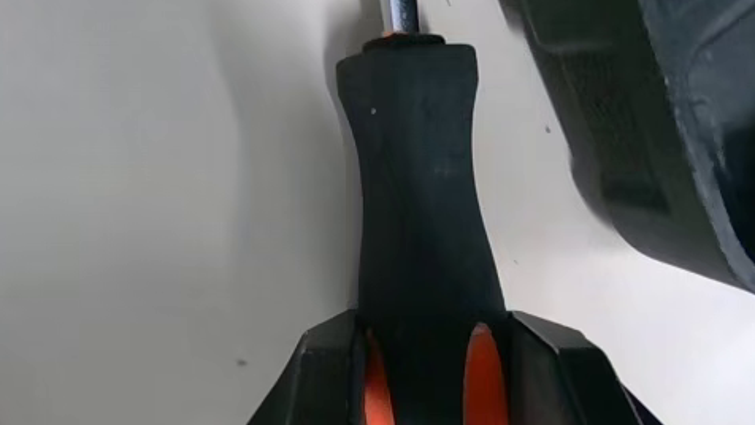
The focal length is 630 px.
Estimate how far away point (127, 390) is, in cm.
8.8
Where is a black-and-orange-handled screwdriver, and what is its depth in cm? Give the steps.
Position in the image: (432, 298)
Opposite edges: (360, 252), (487, 242)
Apparent size = sqrt((487 - 360)^2 + (252 - 242)^2) = 127 px
Physical size ≈ 1.8 cm
Distance from the camera = focal length * physical size / apparent size = 630 * 1.8 / 127 = 8.9 cm
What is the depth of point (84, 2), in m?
0.073
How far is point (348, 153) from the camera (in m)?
0.087
